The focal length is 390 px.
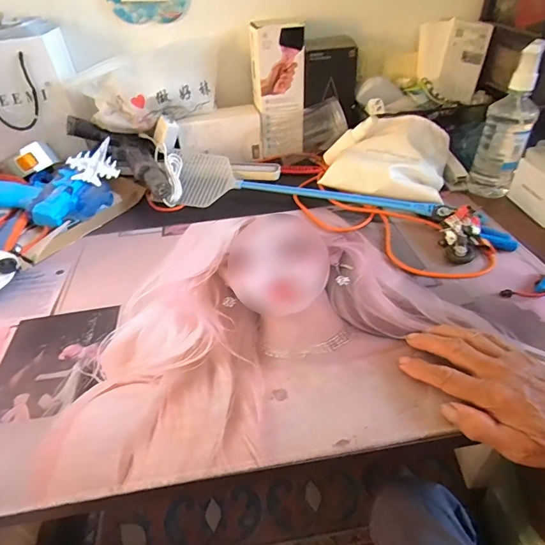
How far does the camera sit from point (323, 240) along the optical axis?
0.577 metres

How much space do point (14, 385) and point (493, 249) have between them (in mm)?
592

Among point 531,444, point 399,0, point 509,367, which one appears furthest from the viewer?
point 399,0

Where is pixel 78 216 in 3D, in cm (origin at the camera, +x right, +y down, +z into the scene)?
(-30.1, -8.7, 60.8)

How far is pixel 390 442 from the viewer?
0.341 m

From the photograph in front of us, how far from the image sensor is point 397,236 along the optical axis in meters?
0.572

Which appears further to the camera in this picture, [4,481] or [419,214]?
[419,214]

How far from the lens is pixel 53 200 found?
0.583 meters

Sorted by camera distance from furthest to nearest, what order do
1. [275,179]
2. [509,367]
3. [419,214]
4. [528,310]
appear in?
[275,179]
[419,214]
[528,310]
[509,367]

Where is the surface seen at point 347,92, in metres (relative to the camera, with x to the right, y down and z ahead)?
(0.145, -0.348, 0.757)

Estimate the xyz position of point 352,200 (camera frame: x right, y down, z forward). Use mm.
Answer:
(129, -117, 630)

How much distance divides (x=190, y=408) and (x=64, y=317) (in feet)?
0.701

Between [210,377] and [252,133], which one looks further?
[252,133]

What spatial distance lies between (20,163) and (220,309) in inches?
16.66

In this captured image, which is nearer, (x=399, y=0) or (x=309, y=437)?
(x=309, y=437)

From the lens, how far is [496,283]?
19.10 inches

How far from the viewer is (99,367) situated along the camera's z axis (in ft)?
1.352

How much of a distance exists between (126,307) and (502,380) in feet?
1.335

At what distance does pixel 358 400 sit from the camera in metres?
0.368

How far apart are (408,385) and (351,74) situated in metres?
0.594

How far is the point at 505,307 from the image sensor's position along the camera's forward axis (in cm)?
45.8

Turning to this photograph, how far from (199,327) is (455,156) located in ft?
1.801

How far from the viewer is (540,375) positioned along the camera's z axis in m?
0.346
